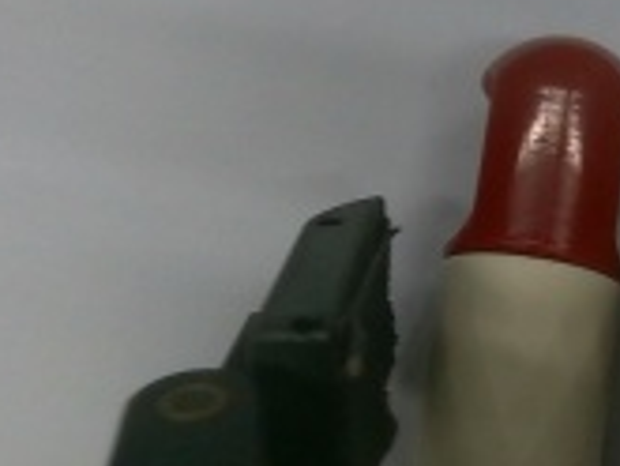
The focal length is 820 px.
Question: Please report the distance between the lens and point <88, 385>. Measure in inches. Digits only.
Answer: 4.8

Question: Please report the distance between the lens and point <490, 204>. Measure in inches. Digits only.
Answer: 3.8

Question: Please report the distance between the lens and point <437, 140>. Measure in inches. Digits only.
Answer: 4.8

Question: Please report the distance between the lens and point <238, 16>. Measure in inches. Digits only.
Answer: 5.2

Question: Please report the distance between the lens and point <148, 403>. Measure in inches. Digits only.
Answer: 2.8

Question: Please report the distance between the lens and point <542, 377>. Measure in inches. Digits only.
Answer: 3.6

